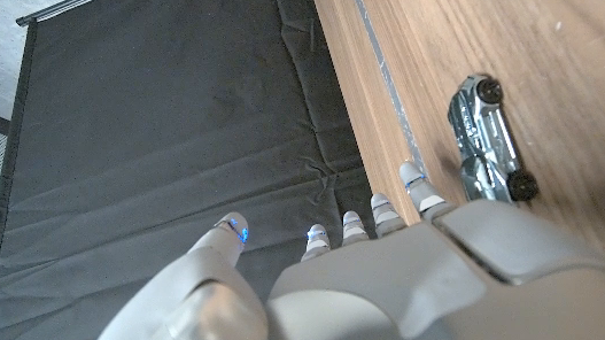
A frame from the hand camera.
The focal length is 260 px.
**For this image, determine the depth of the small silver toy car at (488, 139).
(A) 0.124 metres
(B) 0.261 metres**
A

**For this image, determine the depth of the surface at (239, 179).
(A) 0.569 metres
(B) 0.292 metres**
A

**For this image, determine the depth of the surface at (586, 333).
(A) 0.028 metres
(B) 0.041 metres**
B

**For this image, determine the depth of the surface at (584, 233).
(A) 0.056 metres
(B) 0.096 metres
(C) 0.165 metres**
B

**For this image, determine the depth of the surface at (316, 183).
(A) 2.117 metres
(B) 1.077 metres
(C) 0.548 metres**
C

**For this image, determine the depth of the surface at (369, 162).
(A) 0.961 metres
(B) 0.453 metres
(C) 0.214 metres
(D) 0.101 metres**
B

